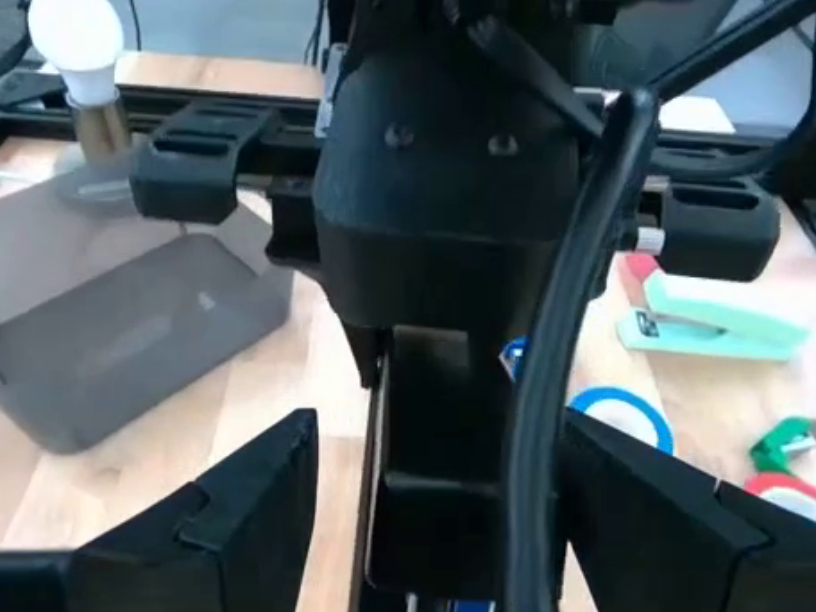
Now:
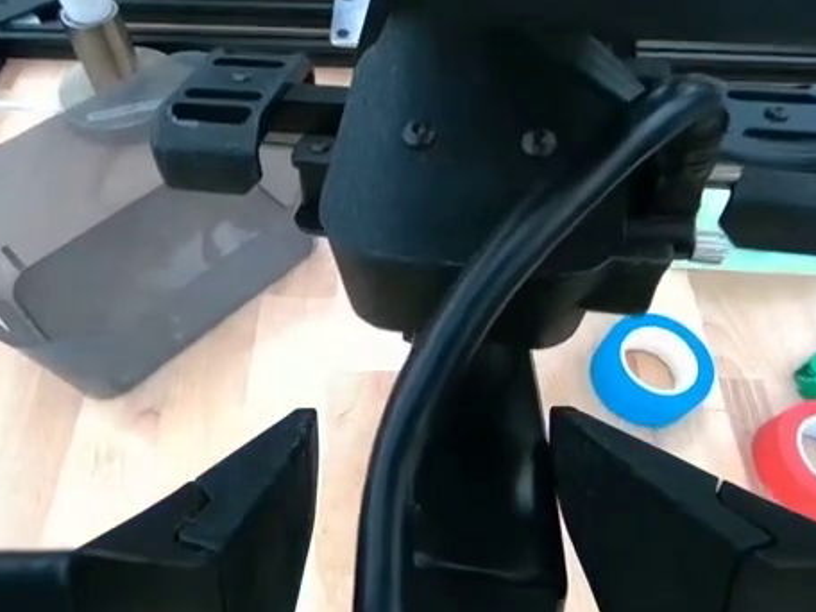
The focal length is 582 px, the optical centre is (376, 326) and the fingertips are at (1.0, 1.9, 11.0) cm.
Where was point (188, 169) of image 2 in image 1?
[166, 196]
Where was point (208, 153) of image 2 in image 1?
[187, 182]
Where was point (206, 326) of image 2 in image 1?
[174, 388]
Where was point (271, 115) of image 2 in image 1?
[248, 154]
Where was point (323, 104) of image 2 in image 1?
[295, 148]
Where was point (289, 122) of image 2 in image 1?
[263, 165]
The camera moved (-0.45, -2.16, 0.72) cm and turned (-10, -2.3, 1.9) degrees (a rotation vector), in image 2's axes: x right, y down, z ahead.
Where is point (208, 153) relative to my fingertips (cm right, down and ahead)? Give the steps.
In image 1: (187, 182)
Lens distortion: small
Corrected for the turn = (187, 182) rotated by (10, 2.3, -1.9) degrees = (195, 77)
Shift in y = 77 - 153 = -76 px
Pixels from centre = 77 - 326 = -249 px
Depth = (focal length * move down - pixels from centre * move ahead) / shift = (582 * (-2.16) - (-249) * 0.72) / (-76) = (-1257.12 - (-179.28)) / (-76) = -1077.84 / (-76) = 14.2 cm
Right of the camera = (x - centre x) * depth / focal length = (208 - 376) * 14.2 / 582 = -4.1 cm
Down from the camera = (y - centre y) * depth / focal length = (153 - 326) * 14.2 / 582 = -4.2 cm
From the fingertips = (right, down, depth) - fingertips = (-4.1, -4.2, 14.2) - (1.0, 1.9, 11.0) = (-5.1, -6.1, 3.2) cm
Would the fingertips close on that exact spot? no
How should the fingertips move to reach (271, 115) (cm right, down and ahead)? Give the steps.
In image 1: (248, 154)
Lens distortion: small
Corrected for the turn = (248, 154) rotated by (10, 2.3, -1.9) degrees = (257, 43)
Shift in y = 43 - 115 = -72 px
Pixels from centre = 43 - 326 = -283 px
Depth = (focal length * move down - pixels from centre * move ahead) / shift = (582 * (-2.16) - (-283) * 0.72) / (-72) = (-1257.12 - (-203.76)) / (-72) = -1053.36 / (-72) = 14.6 cm
Right of the camera = (x - centre x) * depth / focal length = (271 - 376) * 14.6 / 582 = -2.6 cm
Down from the camera = (y - centre y) * depth / focal length = (115 - 326) * 14.6 / 582 = -5.3 cm
From the fingertips = (right, down, depth) - fingertips = (-2.6, -5.3, 14.6) - (1.0, 1.9, 11.0) = (-3.6, -7.2, 3.6) cm
Would the fingertips close on that exact spot? no
